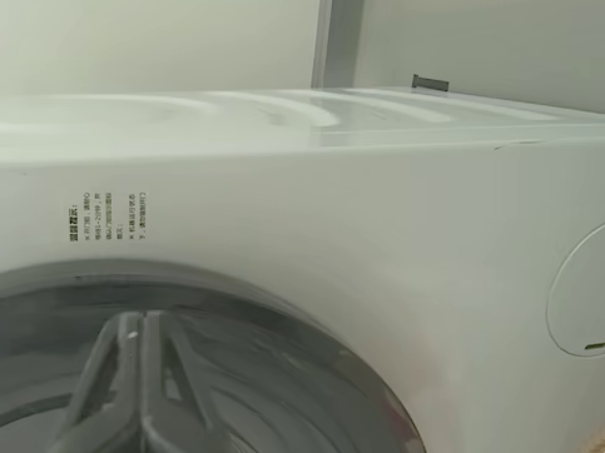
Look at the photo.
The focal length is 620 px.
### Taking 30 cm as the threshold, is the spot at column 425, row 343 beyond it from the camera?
Yes

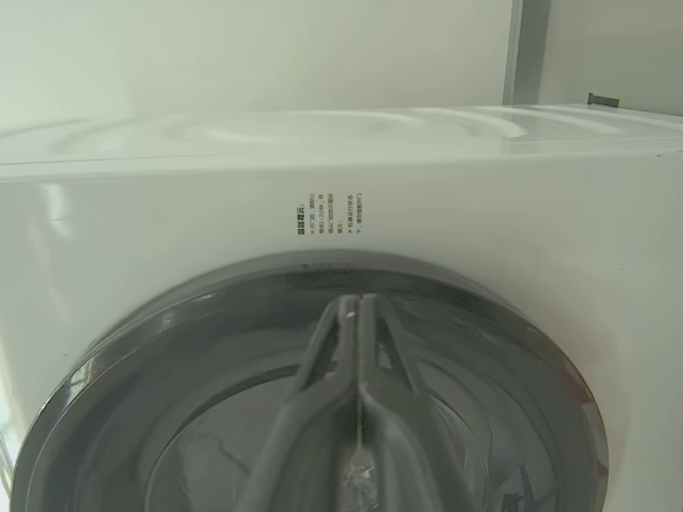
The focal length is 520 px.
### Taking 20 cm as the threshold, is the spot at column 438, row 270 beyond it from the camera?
Yes

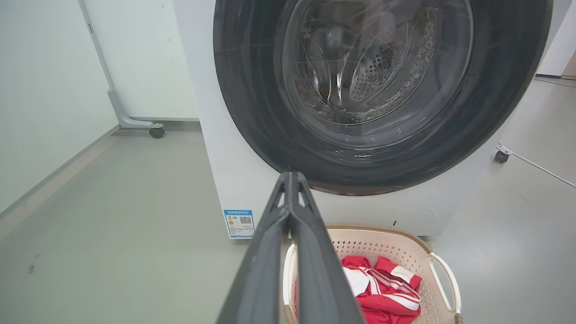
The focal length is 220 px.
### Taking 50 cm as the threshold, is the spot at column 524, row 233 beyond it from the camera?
Yes

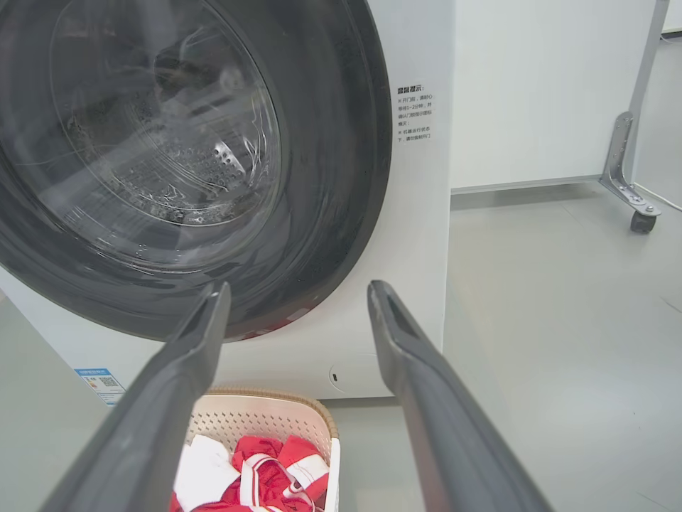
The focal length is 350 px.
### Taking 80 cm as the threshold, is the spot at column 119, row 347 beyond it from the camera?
No

